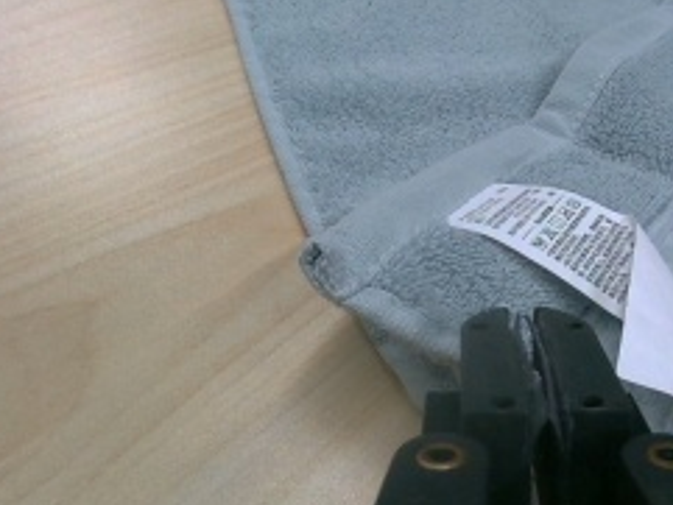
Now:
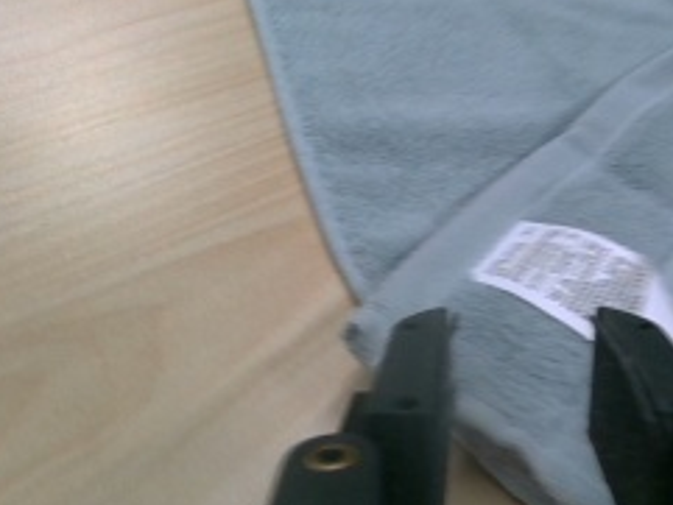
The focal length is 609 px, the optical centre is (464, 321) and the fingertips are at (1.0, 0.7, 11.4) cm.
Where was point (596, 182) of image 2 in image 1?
[570, 155]
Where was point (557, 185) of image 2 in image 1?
[530, 157]
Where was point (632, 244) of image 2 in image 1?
[615, 205]
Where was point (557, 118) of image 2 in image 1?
[546, 74]
